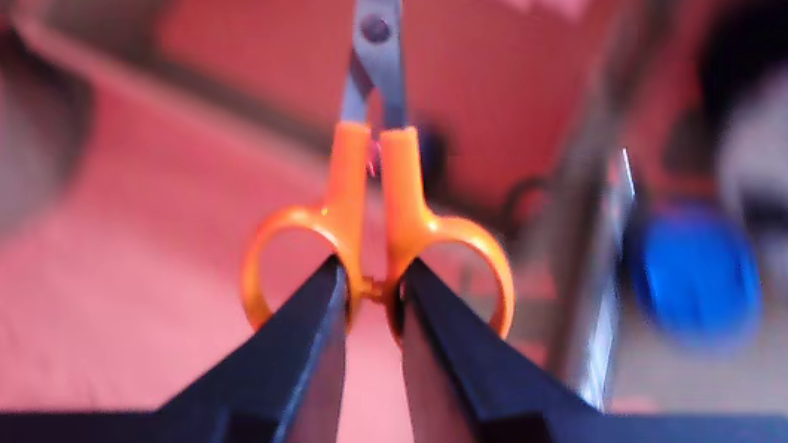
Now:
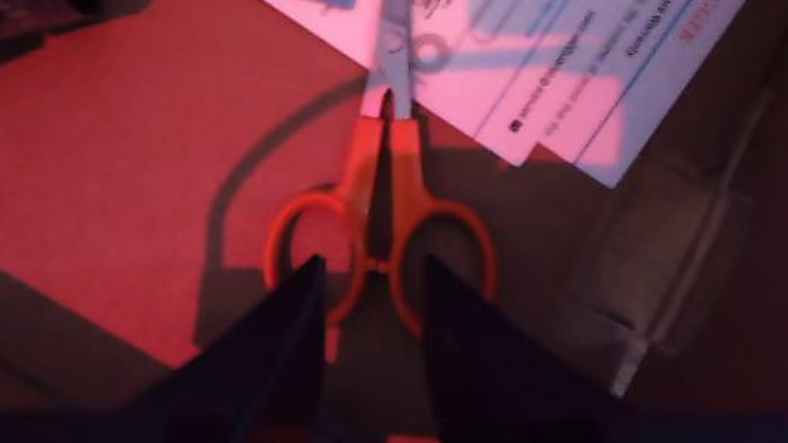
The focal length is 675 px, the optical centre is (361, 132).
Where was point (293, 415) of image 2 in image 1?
on the gripper
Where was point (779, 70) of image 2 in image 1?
out of view
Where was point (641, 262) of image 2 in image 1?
[602, 72]
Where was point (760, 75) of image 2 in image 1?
out of view
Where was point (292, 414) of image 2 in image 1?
on the gripper
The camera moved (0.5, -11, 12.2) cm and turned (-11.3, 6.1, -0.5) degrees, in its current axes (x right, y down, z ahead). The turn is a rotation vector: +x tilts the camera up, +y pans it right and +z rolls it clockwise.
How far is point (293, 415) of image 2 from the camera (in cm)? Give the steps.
In image 1: it moves with the camera, so can't triangulate
Depth ≈ 9.9 cm
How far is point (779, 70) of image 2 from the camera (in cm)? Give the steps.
In image 1: out of view, so can't triangulate
Depth ≈ 15.8 cm
